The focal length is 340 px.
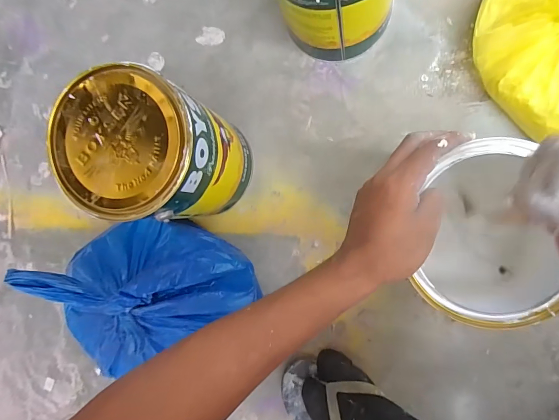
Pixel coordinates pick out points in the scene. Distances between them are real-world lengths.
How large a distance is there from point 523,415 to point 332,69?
22.98 inches

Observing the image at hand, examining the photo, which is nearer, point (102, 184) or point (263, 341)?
point (263, 341)

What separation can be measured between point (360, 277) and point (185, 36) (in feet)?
1.655

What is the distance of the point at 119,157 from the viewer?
36.0cm

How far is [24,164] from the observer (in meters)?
0.639

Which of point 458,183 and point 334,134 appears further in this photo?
point 334,134

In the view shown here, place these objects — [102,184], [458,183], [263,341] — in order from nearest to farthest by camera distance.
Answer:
1. [263,341]
2. [102,184]
3. [458,183]

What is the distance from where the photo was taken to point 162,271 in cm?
45.0

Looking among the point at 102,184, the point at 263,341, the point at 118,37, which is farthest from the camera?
the point at 118,37

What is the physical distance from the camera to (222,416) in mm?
252

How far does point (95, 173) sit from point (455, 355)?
1.738ft

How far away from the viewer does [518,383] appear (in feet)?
1.527

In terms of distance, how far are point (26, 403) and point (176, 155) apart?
2.154 ft

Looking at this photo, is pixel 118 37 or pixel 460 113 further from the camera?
pixel 118 37

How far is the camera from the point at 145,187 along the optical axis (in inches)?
13.91

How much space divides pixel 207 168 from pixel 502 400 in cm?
52.7

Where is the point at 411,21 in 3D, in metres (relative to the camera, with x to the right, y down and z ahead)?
(0.195, -0.278, 0.486)

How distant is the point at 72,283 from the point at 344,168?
0.390 metres

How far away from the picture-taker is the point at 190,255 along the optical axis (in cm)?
46.3

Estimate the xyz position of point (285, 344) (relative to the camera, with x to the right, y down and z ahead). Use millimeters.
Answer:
(6, 105, 264)

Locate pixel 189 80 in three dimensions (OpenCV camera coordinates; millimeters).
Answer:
(-148, -213, 567)

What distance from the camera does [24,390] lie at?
0.664 m

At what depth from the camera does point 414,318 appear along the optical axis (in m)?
0.488
